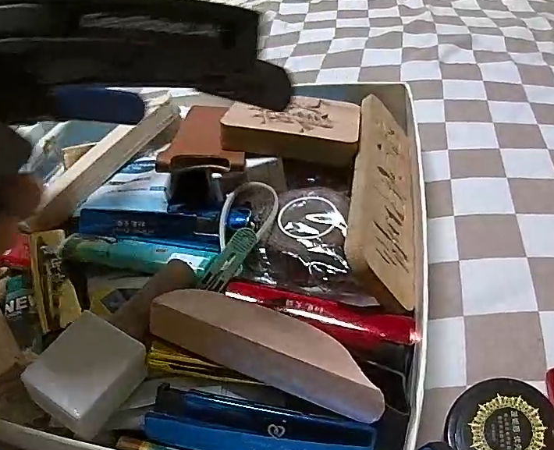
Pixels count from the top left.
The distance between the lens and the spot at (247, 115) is 26.4cm.
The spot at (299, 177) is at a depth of 25.6cm.
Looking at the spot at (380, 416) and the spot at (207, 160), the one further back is the spot at (207, 160).
